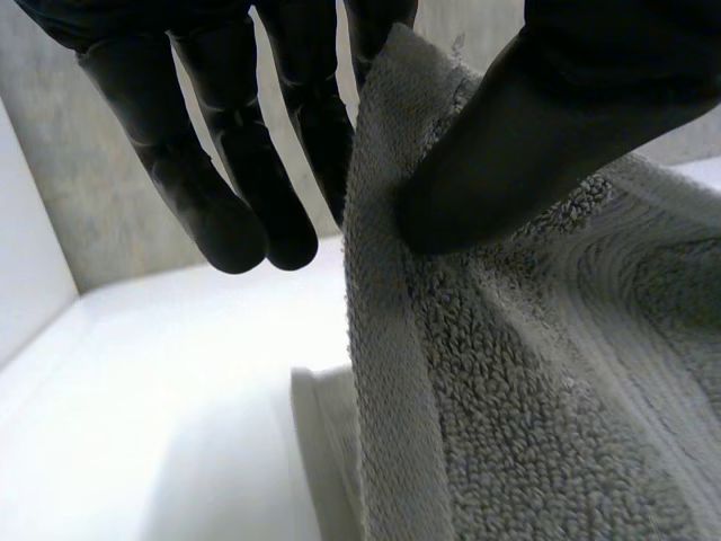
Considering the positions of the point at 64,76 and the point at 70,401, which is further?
the point at 64,76

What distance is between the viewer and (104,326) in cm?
49.5

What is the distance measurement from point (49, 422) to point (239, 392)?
0.15m

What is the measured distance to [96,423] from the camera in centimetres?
32.1

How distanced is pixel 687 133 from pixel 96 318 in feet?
3.29

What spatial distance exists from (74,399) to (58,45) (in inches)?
18.43

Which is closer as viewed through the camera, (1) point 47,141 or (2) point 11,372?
(2) point 11,372

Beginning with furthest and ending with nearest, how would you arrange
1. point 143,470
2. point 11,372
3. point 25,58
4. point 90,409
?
point 25,58
point 11,372
point 90,409
point 143,470

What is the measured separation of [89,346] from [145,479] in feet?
0.79

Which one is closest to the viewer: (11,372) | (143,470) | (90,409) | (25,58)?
(143,470)

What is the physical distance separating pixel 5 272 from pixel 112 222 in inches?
6.73

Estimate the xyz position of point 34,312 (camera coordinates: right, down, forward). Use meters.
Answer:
(-0.384, 0.045, 0.514)

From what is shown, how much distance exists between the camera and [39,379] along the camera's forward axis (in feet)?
1.32

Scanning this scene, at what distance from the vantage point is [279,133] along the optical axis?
0.65 m

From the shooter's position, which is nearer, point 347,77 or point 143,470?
point 143,470

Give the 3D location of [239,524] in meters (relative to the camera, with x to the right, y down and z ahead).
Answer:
(-0.064, 0.131, 0.229)

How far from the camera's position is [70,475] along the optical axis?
0.905ft

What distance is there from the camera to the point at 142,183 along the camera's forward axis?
2.051 feet

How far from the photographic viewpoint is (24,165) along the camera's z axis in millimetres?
567

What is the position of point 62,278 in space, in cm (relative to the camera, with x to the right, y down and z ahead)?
(-40.9, 0.6, 60.0)

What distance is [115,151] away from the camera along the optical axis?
607 mm

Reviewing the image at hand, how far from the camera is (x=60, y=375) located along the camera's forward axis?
401 millimetres

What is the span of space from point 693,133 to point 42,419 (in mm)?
1040
